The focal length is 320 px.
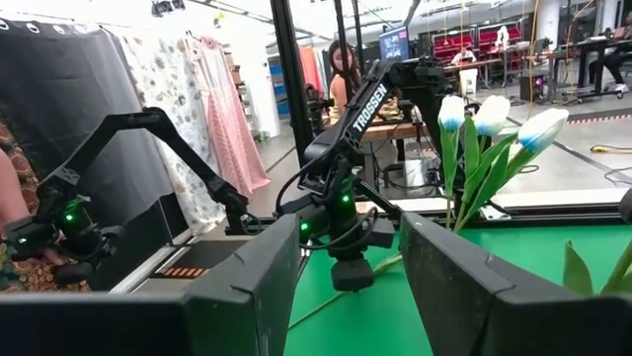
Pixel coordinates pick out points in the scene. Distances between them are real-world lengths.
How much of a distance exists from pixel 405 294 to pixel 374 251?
6.59 inches

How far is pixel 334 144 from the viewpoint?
1.629ft

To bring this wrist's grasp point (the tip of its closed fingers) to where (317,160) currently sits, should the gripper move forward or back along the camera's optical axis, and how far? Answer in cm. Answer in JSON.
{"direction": "forward", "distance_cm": 39.6}

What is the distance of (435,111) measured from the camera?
58.1cm

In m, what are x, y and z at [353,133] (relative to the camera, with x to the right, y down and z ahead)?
(0.060, -0.068, 0.506)

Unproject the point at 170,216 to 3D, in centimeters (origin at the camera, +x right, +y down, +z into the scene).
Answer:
(-135.1, 37.2, 299.3)

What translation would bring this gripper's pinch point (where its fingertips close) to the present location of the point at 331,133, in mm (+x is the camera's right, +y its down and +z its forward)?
(16, -89, 415)

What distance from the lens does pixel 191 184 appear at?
3.17 m

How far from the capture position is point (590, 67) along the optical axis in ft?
16.69

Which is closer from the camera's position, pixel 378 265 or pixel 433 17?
pixel 378 265

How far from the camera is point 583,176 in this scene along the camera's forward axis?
9.394 ft

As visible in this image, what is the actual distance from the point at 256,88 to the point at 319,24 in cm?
145.2

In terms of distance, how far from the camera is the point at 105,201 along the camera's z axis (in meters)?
2.29

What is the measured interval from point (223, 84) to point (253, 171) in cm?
106.5

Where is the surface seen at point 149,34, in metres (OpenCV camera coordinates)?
(-1.474, -1.267, 2.842)

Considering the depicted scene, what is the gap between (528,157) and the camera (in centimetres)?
34.6

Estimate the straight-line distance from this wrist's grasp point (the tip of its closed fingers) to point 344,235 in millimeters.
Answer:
414

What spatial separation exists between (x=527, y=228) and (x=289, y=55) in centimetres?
67.0

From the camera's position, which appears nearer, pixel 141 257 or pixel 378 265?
pixel 378 265

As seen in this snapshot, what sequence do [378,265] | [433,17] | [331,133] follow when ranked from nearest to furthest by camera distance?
1. [331,133]
2. [378,265]
3. [433,17]

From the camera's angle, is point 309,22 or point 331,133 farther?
point 309,22

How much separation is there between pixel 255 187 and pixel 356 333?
11.586 feet

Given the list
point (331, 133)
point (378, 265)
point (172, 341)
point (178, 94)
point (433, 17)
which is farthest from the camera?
point (433, 17)

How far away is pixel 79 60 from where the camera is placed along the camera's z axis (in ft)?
7.13

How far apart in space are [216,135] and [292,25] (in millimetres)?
2923

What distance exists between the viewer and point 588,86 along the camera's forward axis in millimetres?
5164

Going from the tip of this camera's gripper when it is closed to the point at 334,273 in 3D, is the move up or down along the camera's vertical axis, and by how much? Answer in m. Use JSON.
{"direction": "down", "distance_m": 0.141}
